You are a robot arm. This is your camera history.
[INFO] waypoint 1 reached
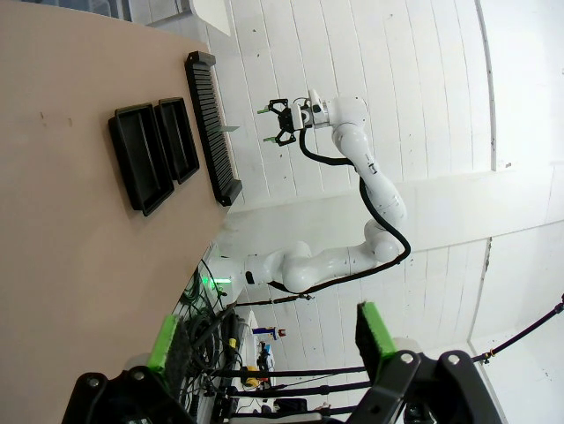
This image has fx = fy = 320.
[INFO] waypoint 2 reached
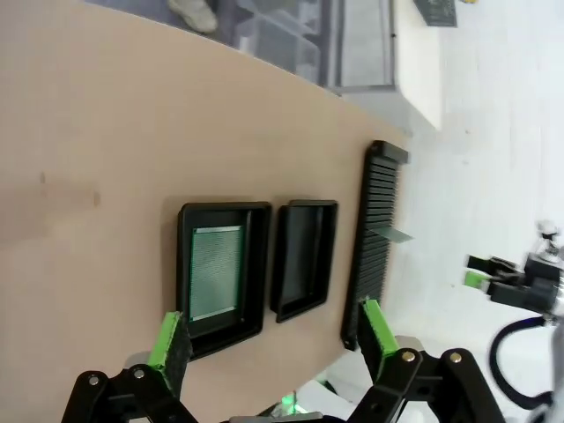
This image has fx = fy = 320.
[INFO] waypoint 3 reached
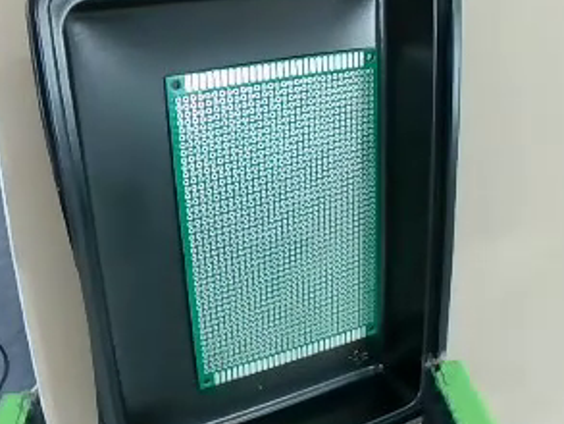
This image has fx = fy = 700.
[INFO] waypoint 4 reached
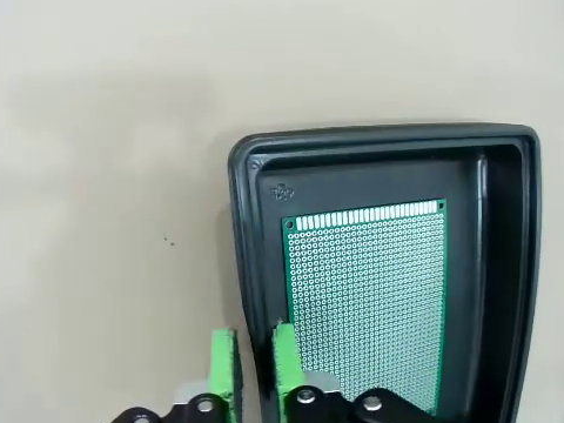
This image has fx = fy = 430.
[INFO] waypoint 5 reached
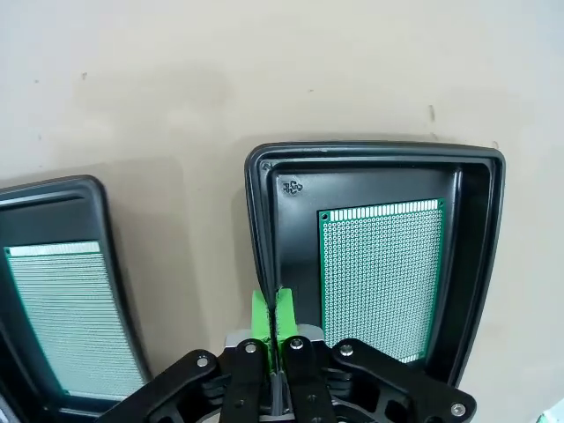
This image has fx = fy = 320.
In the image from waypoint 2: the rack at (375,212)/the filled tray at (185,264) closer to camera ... the filled tray
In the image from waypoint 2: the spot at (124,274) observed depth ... 0.29m
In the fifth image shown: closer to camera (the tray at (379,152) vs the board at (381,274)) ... the tray
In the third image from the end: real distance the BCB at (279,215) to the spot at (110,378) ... 0.08m
